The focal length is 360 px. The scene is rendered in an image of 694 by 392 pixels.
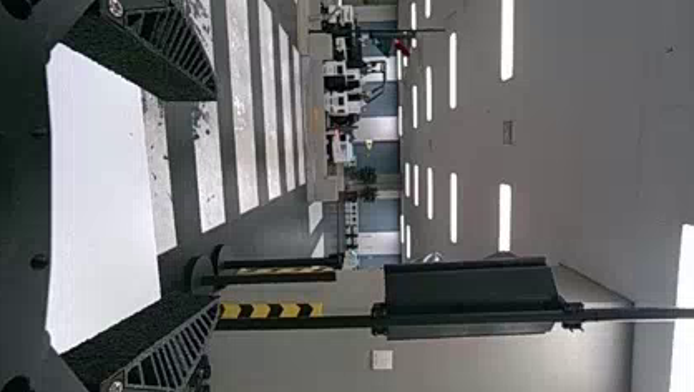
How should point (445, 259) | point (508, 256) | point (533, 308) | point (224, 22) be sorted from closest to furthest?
point (533, 308), point (508, 256), point (224, 22), point (445, 259)

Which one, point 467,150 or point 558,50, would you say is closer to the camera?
point 558,50

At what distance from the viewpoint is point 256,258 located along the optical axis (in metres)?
3.552

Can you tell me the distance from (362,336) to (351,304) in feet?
0.702

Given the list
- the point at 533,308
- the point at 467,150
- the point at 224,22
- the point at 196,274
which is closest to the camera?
the point at 533,308

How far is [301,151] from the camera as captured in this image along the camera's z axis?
6.208 m

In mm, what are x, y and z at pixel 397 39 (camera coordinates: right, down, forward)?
(880, -2731, 6236)

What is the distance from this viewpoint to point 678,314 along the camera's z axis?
1.378m

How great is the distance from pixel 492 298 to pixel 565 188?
182.8 centimetres

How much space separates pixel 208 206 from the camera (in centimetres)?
252.6

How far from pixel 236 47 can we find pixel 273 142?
1306 millimetres

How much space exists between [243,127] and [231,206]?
78.0 cm

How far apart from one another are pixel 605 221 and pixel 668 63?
3.318 feet

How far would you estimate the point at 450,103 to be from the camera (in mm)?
6513

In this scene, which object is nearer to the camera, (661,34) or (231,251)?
(661,34)

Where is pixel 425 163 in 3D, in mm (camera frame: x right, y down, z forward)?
(2030, -836, 9265)

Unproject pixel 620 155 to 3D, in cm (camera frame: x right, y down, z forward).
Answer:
(171.5, -25.6, 221.9)

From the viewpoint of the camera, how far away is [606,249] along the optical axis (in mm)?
2365

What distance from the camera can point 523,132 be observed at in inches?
141.34

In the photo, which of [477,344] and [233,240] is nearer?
[477,344]

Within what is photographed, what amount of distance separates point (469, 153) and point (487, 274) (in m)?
4.279

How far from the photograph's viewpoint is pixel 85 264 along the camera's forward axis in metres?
0.448

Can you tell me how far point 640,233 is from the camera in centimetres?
206.5
